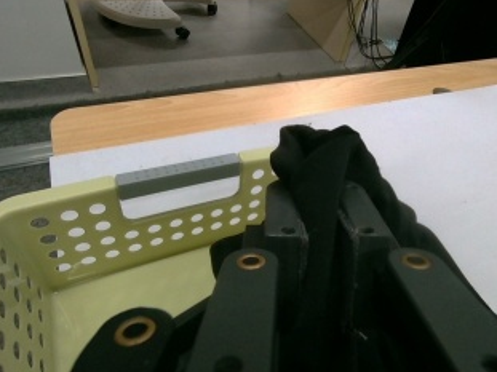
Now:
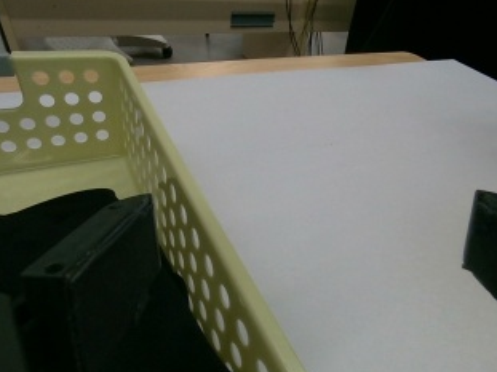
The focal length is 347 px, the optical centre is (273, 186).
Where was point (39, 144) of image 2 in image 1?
[237, 222]
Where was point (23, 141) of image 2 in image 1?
[227, 221]
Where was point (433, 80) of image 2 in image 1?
out of view
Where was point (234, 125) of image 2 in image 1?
hidden
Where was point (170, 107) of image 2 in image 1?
hidden
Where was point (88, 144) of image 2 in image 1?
hidden
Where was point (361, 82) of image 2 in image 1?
[475, 113]
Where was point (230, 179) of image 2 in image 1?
hidden
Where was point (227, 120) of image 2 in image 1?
hidden
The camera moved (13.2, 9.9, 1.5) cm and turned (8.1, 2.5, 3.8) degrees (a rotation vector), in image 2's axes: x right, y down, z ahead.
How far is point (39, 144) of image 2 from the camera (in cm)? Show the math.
In image 1: (237, 222)
Lens distortion: small
Without the rotation = (237, 222) rotated by (-8.1, -2.5, -3.8) degrees = (225, 276)
Parallax in x = 225 - 39 = 186 px
Pixels from centre = 225 - 273 = -48 px
Depth = (focal length * move right - pixels from centre * move ahead) / parallax = (347 * 13.2 - (-48) * 1.5) / 186 = (4580.4 - (-72)) / 186 = 4652.4 / 186 = 25.0 cm
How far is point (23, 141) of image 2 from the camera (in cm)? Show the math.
In image 1: (227, 221)
Lens distortion: small
Without the rotation = (227, 221) rotated by (-8.1, -2.5, -3.8) degrees = (214, 276)
Parallax in x = 214 - 23 = 191 px
Pixels from centre = 214 - 273 = -59 px
Depth = (focal length * move right - pixels from centre * move ahead) / parallax = (347 * 13.2 - (-59) * 1.5) / 191 = (4580.4 - (-88.5)) / 191 = 4668.9 / 191 = 24.4 cm
